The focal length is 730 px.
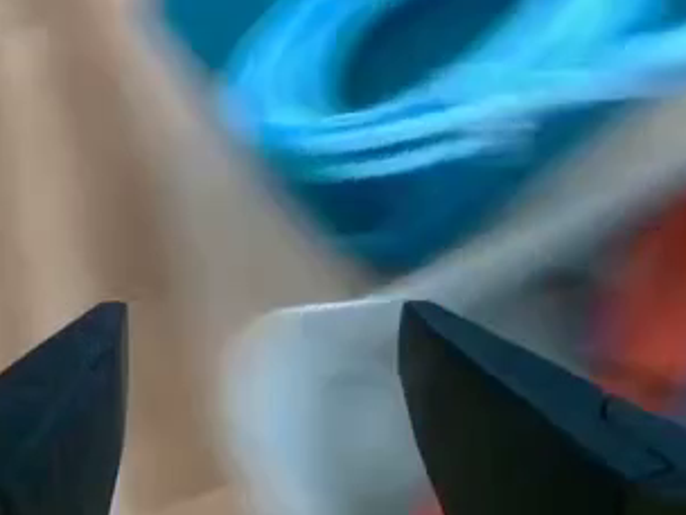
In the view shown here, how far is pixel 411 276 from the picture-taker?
20.8cm

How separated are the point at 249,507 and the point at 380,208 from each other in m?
0.111

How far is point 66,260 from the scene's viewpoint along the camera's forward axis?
0.284 metres

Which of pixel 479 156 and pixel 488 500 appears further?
pixel 479 156

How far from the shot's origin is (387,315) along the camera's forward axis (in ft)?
0.684

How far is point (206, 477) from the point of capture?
251 mm

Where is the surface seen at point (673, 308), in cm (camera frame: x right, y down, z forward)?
(8.2, 1.2, 20.6)

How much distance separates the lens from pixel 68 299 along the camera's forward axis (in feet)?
0.914

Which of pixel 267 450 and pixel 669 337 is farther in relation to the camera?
pixel 669 337

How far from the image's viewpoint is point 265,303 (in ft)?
0.873

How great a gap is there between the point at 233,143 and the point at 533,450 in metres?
0.228

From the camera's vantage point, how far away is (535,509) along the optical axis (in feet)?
0.255

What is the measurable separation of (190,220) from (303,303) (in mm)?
57

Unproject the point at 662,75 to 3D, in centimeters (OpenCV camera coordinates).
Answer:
(7.1, -4.2, 18.0)

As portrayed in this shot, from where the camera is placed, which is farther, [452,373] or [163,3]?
[163,3]

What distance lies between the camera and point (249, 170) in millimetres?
283

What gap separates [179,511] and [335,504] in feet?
0.184
